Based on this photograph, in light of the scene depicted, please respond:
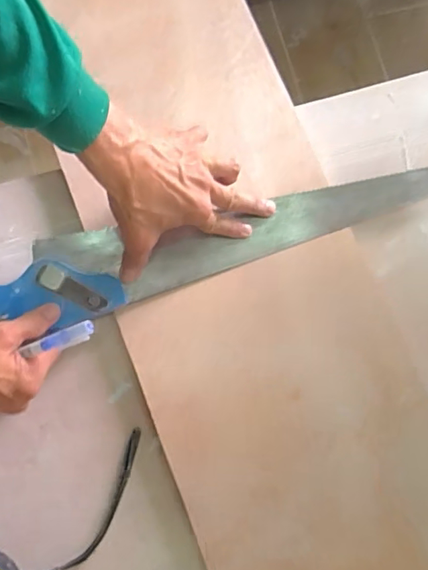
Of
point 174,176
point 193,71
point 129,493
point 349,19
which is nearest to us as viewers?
point 174,176

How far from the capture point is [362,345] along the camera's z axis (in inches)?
20.37

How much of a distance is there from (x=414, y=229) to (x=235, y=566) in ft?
1.19

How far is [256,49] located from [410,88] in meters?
0.17

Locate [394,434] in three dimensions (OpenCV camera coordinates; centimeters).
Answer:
(16.4, 13.7, 49.9)

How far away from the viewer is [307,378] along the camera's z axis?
1.664 feet

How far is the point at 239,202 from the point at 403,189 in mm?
172

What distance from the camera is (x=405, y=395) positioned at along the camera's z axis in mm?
510

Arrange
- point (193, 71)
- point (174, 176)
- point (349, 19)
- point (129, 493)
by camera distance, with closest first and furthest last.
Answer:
point (174, 176) < point (129, 493) < point (193, 71) < point (349, 19)

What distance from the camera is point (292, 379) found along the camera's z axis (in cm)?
50.5

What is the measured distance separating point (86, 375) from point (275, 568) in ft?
0.77

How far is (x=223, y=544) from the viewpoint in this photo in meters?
0.46

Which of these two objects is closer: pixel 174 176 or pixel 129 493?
pixel 174 176

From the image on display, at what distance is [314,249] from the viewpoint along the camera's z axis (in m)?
0.52

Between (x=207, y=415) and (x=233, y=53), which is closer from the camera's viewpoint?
(x=207, y=415)

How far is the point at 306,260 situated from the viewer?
522 millimetres

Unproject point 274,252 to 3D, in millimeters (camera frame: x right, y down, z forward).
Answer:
(57, -32, 519)

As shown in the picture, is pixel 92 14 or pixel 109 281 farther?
pixel 92 14

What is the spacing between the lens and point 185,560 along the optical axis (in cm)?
45.8

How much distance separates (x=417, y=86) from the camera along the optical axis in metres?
0.58

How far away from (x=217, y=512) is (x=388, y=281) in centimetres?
27.2

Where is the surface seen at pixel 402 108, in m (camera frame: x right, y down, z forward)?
(0.199, -0.188, 0.580)

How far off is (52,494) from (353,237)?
1.239ft
